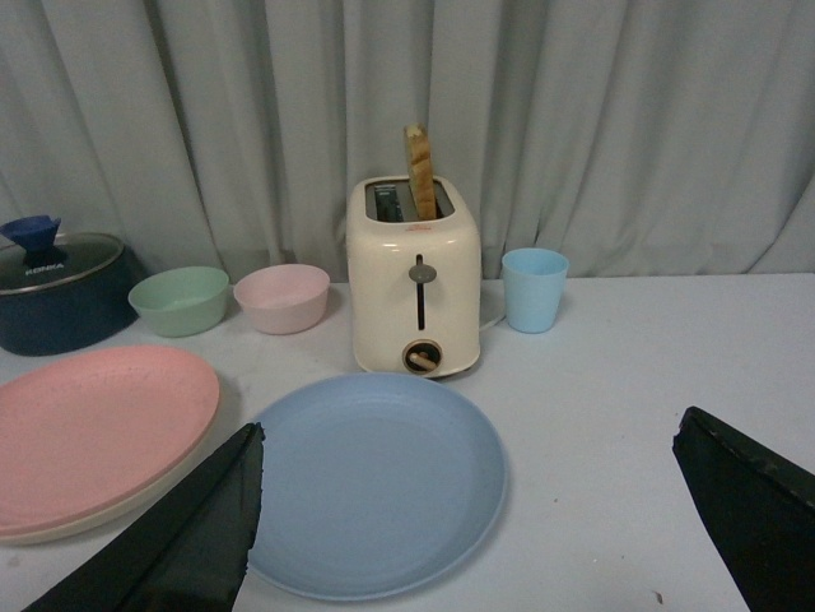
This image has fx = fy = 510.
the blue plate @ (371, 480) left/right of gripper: left
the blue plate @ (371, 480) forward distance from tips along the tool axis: 0.21 m
